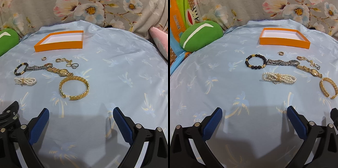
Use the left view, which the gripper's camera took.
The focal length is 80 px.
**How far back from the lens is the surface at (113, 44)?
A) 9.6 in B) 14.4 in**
B)

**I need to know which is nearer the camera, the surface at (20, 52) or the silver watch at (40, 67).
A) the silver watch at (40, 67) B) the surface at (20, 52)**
A)

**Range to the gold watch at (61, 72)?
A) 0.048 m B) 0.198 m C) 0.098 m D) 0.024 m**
B)

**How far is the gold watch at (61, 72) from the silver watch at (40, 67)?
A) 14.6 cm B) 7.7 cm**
B)

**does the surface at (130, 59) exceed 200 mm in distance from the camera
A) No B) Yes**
B)

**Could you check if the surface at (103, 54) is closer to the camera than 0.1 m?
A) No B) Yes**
A)

